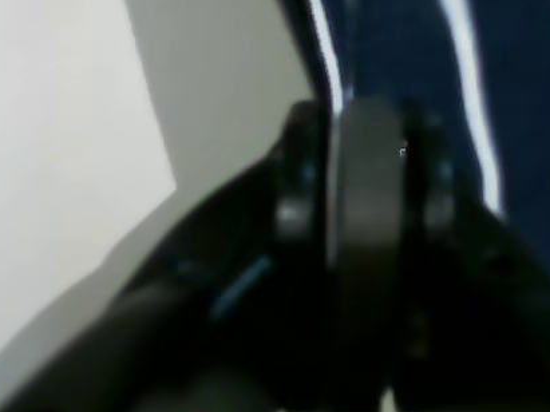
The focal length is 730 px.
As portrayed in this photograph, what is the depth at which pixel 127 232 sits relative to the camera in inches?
5.58

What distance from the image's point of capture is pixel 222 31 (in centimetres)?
14.1

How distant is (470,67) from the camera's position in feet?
0.470

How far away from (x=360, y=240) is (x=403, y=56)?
2.36 inches

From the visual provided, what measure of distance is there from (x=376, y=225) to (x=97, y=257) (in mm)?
67

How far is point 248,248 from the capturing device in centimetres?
9.2

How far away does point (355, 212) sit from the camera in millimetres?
93

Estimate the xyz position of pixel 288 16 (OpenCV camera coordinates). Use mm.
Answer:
(3, -37, 141)

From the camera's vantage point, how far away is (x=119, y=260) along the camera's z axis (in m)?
0.142

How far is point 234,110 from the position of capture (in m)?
0.143

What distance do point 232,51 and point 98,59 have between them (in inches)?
0.97

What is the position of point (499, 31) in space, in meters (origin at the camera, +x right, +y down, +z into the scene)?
(0.046, -0.036, 0.144)

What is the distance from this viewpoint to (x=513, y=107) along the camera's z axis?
14.6cm

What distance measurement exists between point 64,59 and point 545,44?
95 mm

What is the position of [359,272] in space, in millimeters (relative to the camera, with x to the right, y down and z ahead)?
(11, 9, 95)

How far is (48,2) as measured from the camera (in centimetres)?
13.7

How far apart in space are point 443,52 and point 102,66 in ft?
0.215
